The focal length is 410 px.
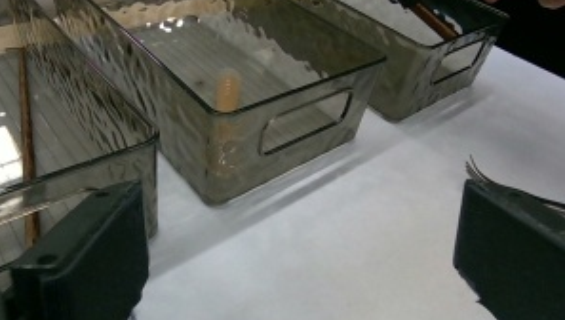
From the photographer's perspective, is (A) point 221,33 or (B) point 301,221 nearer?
(B) point 301,221

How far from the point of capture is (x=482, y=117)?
41.4 centimetres

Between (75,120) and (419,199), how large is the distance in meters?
0.26

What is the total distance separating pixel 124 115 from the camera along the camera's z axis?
0.736 ft

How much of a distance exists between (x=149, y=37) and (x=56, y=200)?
0.29m

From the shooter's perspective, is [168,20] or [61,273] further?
[168,20]

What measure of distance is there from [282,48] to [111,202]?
1.062ft

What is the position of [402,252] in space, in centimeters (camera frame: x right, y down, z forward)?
(7.7, 6.0, 26.8)

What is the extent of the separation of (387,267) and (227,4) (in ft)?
1.00

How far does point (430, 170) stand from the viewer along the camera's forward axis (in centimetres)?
33.7

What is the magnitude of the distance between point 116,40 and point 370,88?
185mm

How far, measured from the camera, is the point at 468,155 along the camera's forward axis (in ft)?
1.19

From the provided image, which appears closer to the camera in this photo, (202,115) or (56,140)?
(202,115)

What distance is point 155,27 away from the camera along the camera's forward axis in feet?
1.45

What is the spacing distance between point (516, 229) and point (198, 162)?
199 millimetres

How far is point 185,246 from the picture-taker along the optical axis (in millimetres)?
243

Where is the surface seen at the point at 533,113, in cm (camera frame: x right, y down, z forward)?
(26.1, -4.8, 43.7)

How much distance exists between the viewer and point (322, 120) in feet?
1.18

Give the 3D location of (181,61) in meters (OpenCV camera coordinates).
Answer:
(-0.098, -0.094, 0.398)

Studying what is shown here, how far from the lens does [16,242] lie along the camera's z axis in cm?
22.3

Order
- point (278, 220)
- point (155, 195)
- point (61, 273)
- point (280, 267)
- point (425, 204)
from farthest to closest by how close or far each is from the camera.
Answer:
point (425, 204) → point (278, 220) → point (280, 267) → point (155, 195) → point (61, 273)

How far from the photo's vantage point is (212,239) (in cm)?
25.1

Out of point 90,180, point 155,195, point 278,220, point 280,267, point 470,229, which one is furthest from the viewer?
point 278,220
